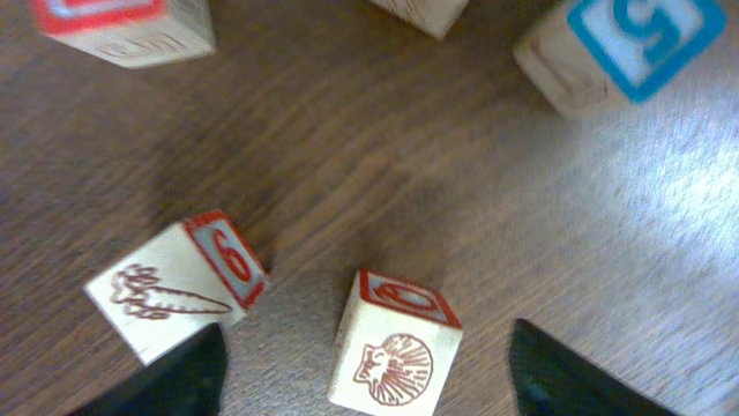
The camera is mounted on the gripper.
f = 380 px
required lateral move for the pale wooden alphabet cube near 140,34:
left
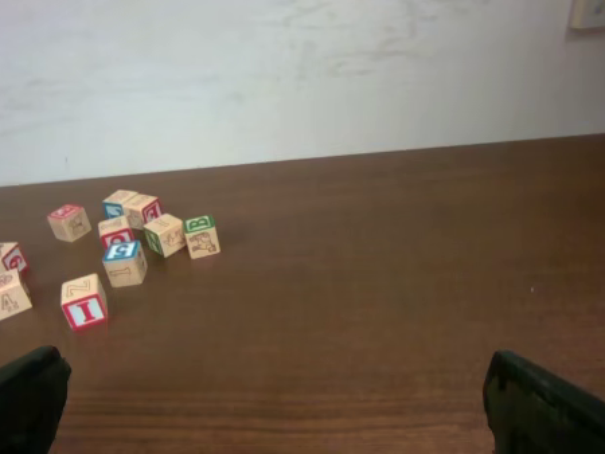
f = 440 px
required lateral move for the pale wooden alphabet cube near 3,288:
left
